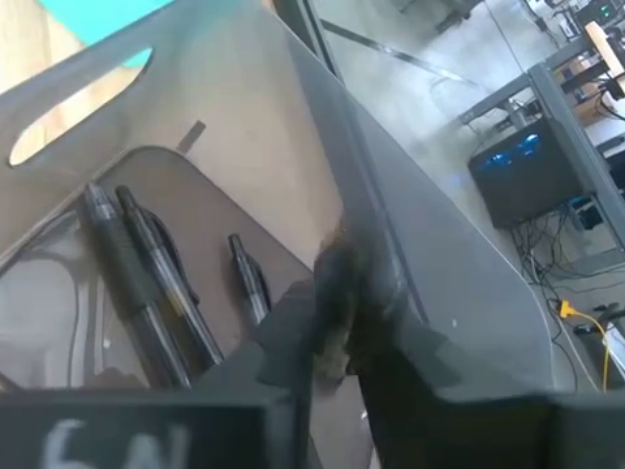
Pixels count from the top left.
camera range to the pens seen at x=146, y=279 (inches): 6
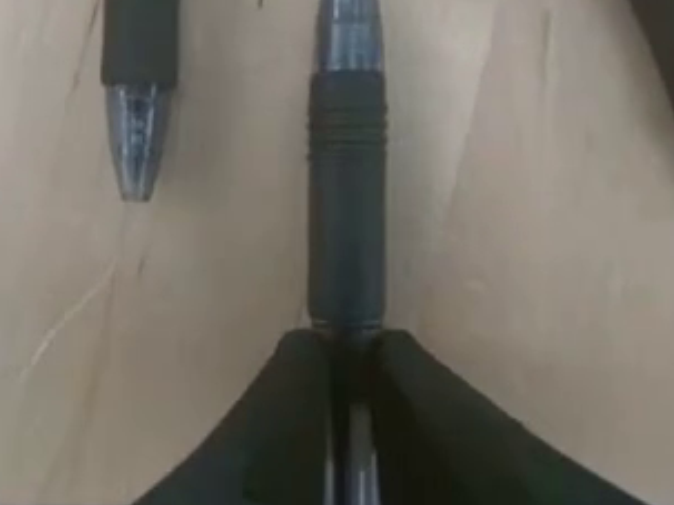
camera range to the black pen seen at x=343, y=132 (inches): 4
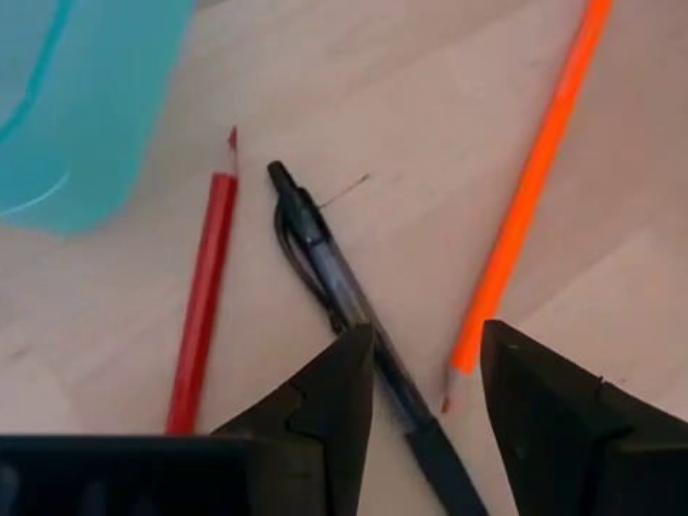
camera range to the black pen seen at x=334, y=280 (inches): 5
